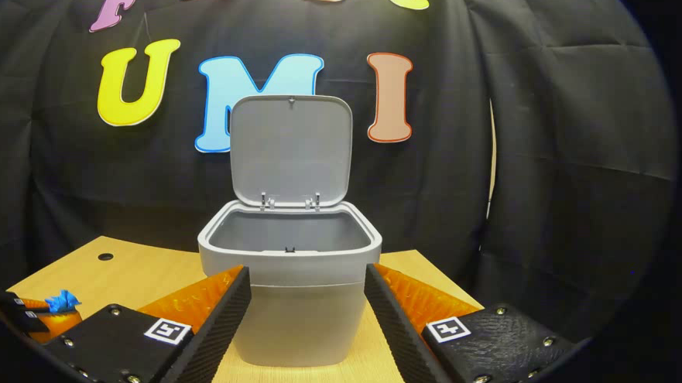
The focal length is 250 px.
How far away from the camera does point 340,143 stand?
1.273 ft

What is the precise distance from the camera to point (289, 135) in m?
0.37

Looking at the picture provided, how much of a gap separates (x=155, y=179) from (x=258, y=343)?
1.918ft

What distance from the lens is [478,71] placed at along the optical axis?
65.1cm

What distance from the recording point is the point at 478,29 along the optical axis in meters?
0.60

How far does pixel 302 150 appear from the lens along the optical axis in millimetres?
381

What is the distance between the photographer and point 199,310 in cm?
8.7

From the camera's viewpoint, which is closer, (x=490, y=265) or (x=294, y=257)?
(x=294, y=257)

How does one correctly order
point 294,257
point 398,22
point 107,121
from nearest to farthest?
point 294,257 → point 107,121 → point 398,22

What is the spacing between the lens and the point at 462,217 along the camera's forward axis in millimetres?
795

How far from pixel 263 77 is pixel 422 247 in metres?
0.82

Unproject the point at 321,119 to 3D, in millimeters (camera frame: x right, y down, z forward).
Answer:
(-28, -126, 366)

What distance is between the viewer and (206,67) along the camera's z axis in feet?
1.69

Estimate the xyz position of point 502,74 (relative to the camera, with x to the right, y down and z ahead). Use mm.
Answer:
(536, -392, 584)

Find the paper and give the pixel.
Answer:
(63, 301)

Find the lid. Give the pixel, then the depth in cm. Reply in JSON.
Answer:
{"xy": [289, 150], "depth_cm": 37.6}

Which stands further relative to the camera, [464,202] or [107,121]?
[464,202]

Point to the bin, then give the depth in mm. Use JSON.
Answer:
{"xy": [289, 328], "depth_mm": 256}

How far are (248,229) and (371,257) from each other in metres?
0.24

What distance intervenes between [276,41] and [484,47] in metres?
0.69
